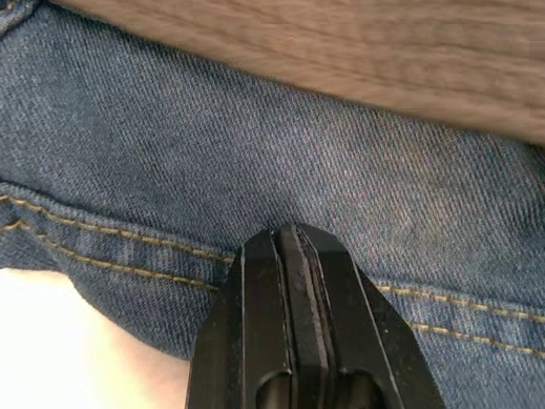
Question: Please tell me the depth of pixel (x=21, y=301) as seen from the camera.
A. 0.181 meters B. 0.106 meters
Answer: B. 0.106 meters

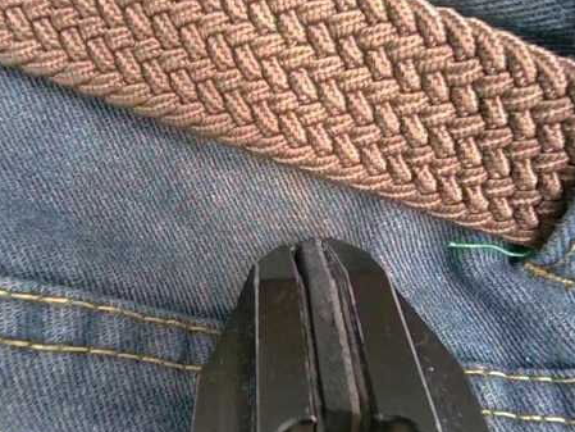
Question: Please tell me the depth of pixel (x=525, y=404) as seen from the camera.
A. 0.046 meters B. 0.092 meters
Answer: B. 0.092 meters

